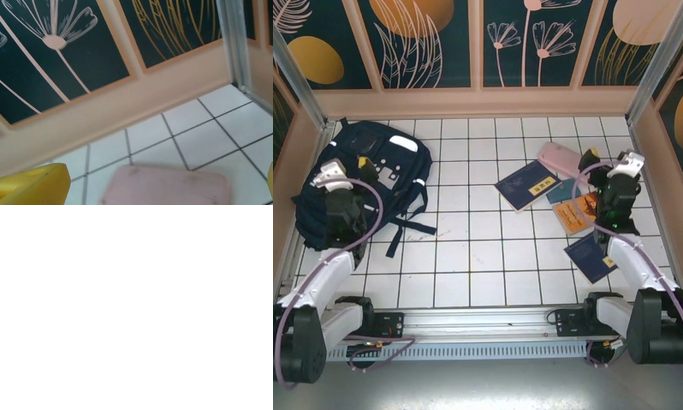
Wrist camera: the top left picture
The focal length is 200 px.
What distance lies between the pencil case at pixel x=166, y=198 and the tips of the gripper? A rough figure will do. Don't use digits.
two hundred thirty-two millimetres
